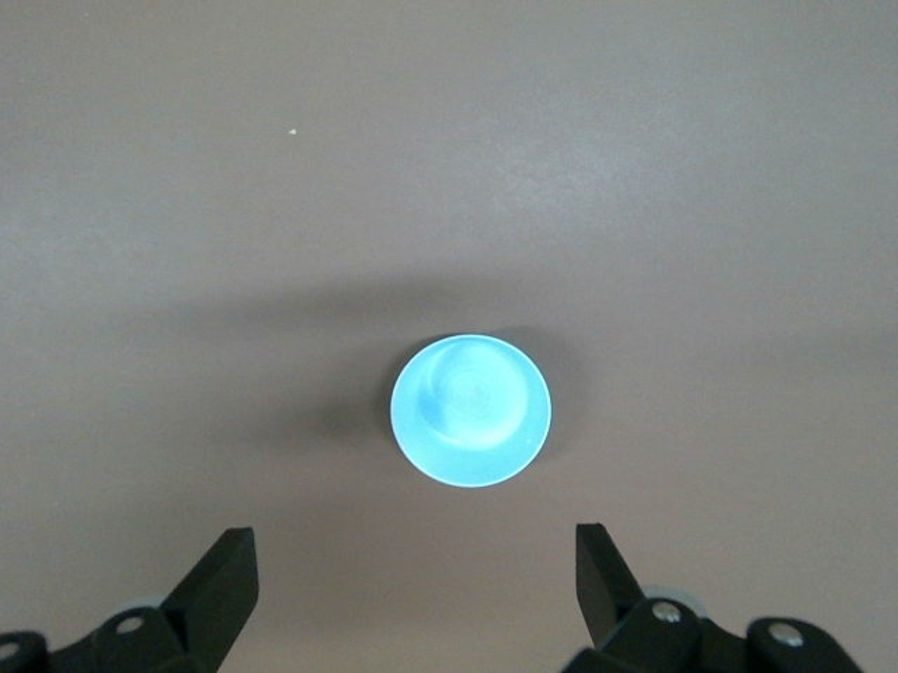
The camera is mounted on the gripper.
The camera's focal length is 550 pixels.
**Is the pointing axis of your fingers within 3 centimetres of the blue bowl near (470, 408)?**
No

**Suppose you drive the end effector forward by 13 centimetres. Would you still come up short of the blue bowl near (470, 408)?**
Yes

